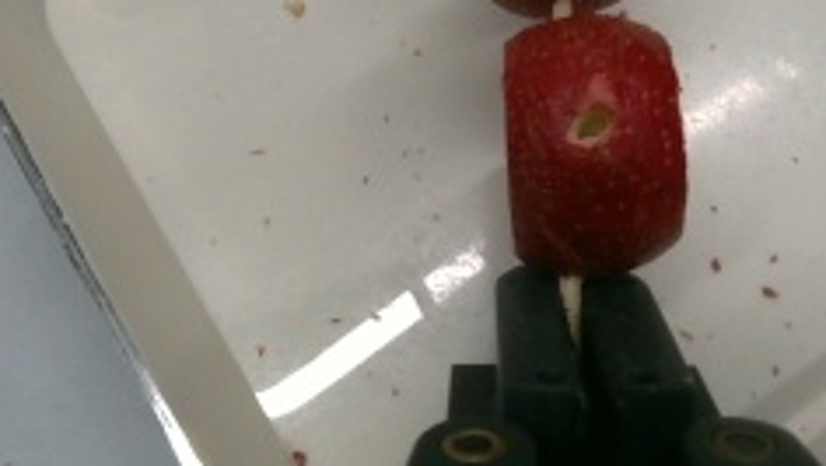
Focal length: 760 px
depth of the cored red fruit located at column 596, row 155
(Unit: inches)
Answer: roughly 3.1 in
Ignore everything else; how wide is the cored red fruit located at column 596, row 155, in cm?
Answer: roughly 1.9 cm
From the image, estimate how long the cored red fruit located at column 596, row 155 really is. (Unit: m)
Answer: roughly 0.029 m
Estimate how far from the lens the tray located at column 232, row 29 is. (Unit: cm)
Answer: roughly 12.5 cm
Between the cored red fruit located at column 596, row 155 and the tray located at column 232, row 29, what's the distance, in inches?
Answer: roughly 3.0 in
